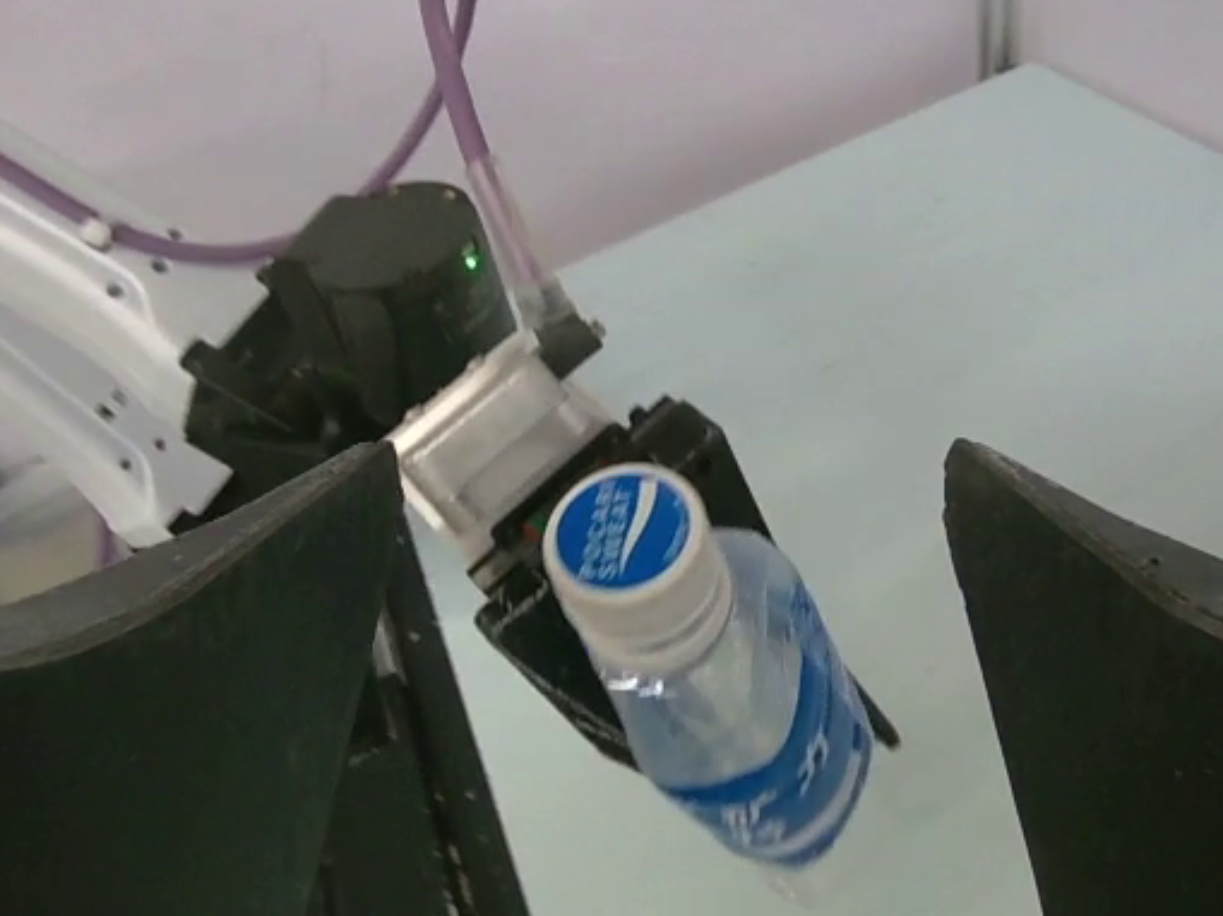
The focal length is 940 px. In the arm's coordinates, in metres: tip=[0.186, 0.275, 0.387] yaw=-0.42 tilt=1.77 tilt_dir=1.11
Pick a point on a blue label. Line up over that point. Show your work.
Blue label: pixel (621, 534)
Going straight down, the gripper lands at: (699, 558)
Error right in the image: about -0.013 m
Error up in the image: about 0.002 m
Image right, in the arm's axes = (cos(yaw), sin(yaw)) = (cos(-0.42), sin(-0.42)) = (0.913, -0.408)
Image up, in the arm's axes = (-sin(yaw), cos(yaw)) = (0.408, 0.913)
Move = error right * image right + error up * image up = -0.013 * (0.913, -0.408) + 0.002 * (0.408, 0.913) = (-0.011, 0.007) m
Target = tip + move = (0.186, 0.275) + (-0.011, 0.007) = (0.175, 0.282) m
Length of the move = sqrt((-0.011)^2 + 0.007^2) = 0.013 m
Lined up already (within 0.02 m)? 0.013 < 0.02, so yes
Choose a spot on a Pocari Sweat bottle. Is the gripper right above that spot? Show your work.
Pocari Sweat bottle: pixel (695, 619)
Going straight down, the gripper lands at: (699, 558)
Error right in the image: about -0.003 m
Error up in the image: about -0.006 m
Image right, in the arm's axes = (cos(yaw), sin(yaw)) = (cos(-0.42), sin(-0.42)) = (0.913, -0.408)
Image up, in the arm's axes = (-sin(yaw), cos(yaw)) = (0.408, 0.913)
Move = error right * image right + error up * image up = -0.003 * (0.913, -0.408) + (-0.006) * (0.408, 0.913) = (-0.005, -0.004) m
Target = tip + move = (0.186, 0.275) + (-0.005, -0.004) = (0.181, 0.271) m
Length of the move = sqrt((-0.005)^2 + (-0.004)^2) = 0.006 m
Lined up (within 0.02 m)? 0.006 < 0.02, so yes
